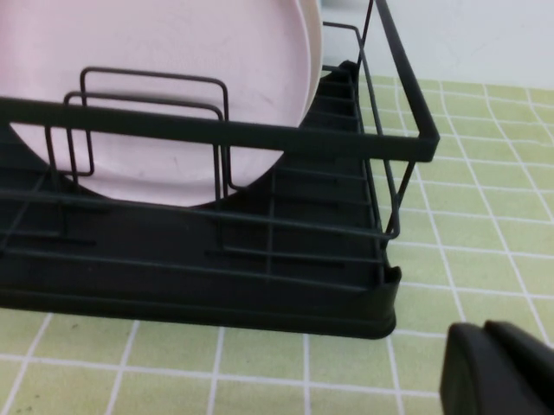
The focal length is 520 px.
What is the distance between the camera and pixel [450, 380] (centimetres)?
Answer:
11.3 cm
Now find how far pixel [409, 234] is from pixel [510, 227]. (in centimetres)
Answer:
8.3 cm
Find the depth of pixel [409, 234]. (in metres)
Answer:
0.389 m
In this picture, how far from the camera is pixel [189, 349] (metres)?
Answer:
0.301 m
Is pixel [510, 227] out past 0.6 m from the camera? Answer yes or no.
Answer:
no
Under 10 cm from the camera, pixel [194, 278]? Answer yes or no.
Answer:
no
